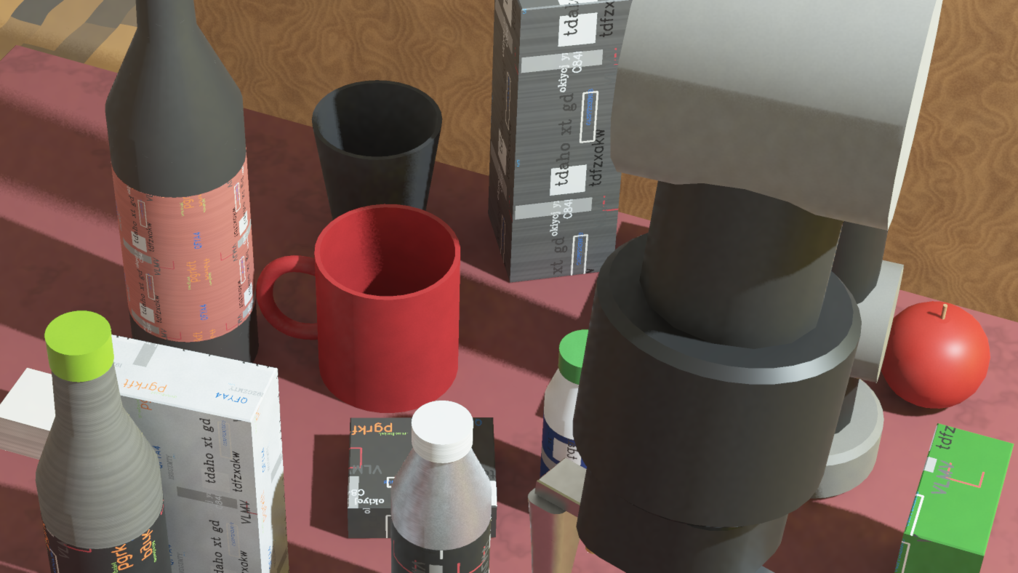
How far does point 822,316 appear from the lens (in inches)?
23.34

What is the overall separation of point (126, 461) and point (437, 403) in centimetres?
15.3

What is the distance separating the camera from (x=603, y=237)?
1.359 meters

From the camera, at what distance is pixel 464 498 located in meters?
1.061

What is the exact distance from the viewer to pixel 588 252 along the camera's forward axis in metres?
1.365

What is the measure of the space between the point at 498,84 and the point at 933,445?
1.197 feet

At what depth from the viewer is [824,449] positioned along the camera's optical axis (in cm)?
60.4

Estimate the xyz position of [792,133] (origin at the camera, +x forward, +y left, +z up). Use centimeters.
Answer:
(52.8, -7.0, 3.8)

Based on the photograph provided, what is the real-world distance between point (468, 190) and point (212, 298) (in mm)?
251

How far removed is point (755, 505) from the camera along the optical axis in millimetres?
596

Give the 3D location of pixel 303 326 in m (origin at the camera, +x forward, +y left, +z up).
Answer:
(1.295, 0.124, -0.024)

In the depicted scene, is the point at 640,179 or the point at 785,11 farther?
the point at 640,179

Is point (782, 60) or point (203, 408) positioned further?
point (203, 408)

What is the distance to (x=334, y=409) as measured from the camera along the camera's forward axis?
1.281 meters

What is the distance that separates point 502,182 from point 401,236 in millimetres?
91

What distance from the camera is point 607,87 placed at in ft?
4.197

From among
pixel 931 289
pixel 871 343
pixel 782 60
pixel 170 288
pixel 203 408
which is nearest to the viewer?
pixel 782 60
